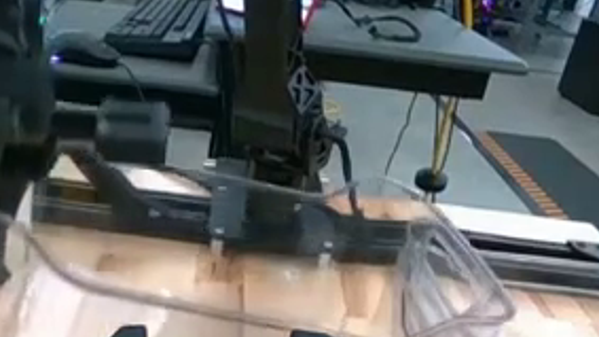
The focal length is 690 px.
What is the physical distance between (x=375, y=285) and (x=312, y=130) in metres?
0.16

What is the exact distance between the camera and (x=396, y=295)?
2.190 feet

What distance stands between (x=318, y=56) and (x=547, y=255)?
415 mm

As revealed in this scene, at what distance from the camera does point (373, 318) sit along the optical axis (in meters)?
0.62

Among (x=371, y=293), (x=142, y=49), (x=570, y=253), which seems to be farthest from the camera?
(x=142, y=49)

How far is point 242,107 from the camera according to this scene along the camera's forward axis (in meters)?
0.63

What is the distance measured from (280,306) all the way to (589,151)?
3.63 metres

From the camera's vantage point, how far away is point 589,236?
2.699 ft

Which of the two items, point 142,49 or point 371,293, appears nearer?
point 371,293

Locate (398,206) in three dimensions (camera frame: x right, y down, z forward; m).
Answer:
(0.108, 0.045, 0.813)

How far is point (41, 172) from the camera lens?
0.32m

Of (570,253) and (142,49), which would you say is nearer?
(570,253)

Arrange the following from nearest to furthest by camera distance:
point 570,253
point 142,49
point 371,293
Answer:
point 371,293, point 570,253, point 142,49

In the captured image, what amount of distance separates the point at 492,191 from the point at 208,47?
2.16m

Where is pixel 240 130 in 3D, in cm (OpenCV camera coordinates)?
(-5.8, -3.5, 65.0)

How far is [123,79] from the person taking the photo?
99.2cm

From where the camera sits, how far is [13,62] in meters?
0.28

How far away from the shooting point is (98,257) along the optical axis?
631 millimetres

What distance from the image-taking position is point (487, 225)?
81.9 centimetres

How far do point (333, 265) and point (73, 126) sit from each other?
0.41m

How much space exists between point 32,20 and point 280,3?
29.4cm

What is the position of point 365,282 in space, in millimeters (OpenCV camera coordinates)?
(60, 111, 678)
